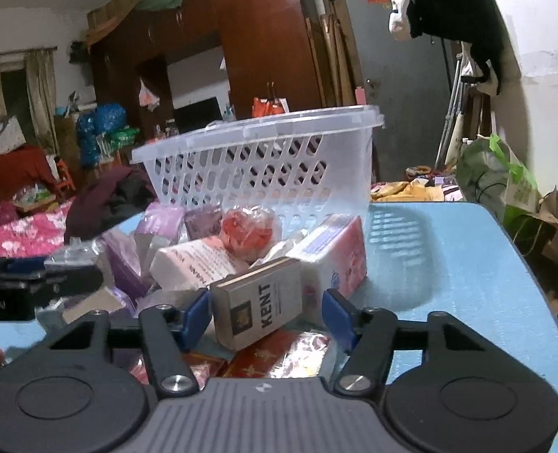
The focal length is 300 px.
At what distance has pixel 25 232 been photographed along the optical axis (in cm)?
121.5

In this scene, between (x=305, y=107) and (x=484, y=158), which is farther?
(x=305, y=107)

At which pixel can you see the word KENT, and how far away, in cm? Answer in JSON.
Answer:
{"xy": [266, 306], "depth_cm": 15.6}

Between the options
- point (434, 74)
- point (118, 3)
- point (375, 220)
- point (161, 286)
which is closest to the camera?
point (161, 286)

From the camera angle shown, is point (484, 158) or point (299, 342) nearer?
point (299, 342)

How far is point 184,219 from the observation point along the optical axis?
258 mm

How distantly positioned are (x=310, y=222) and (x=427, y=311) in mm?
141

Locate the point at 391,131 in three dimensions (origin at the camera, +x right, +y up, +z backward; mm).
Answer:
(974, 816, -2401)

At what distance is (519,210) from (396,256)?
61.6cm

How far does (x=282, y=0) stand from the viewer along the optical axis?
76.64 inches

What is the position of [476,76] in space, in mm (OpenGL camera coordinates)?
(830, 615, -948)

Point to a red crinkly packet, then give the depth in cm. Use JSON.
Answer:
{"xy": [247, 231], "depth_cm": 22.7}

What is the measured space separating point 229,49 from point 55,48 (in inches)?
102.59

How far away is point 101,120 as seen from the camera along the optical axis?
2.698 metres

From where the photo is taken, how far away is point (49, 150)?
2821 mm

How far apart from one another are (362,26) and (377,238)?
8.383ft

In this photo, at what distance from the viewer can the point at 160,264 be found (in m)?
0.195

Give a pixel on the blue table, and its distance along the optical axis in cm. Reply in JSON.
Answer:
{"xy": [455, 260], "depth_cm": 23.7}

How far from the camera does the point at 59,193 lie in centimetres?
267.5

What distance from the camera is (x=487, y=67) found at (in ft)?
2.859
